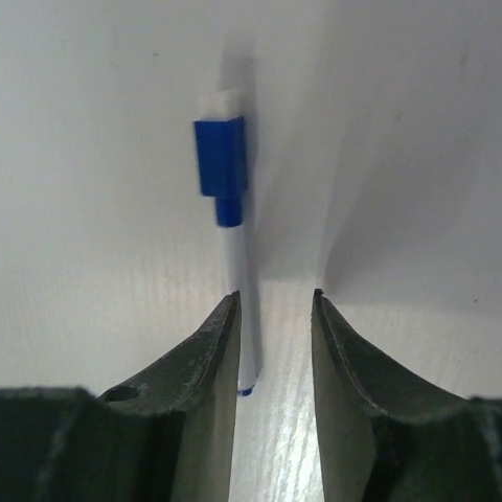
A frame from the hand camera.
The left/right gap between the gripper fingers and the white pen measures 0.6 inches left.
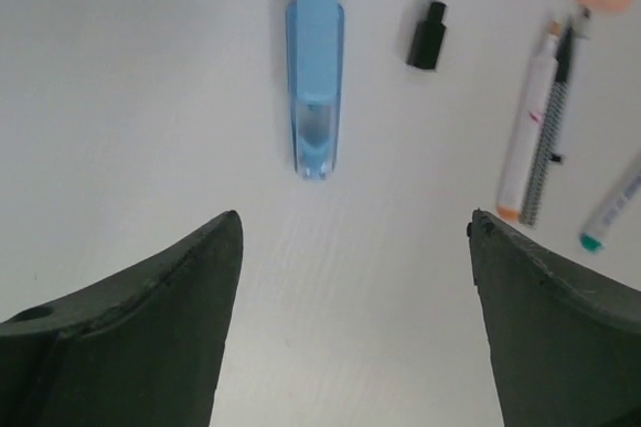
The left/right gap between the gripper fingers and the light-blue pen seen at <314, 12> measures 0.8 inches left.
